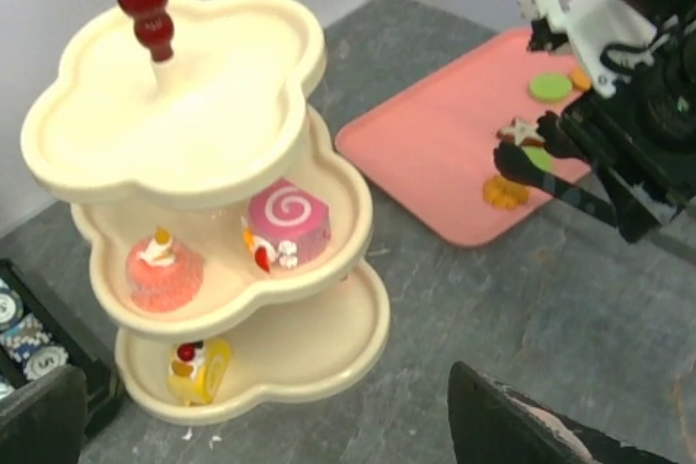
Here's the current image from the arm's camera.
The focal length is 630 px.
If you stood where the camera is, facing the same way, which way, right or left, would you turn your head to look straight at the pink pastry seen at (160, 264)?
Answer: left
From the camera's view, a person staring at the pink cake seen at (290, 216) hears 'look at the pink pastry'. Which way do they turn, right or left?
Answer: left
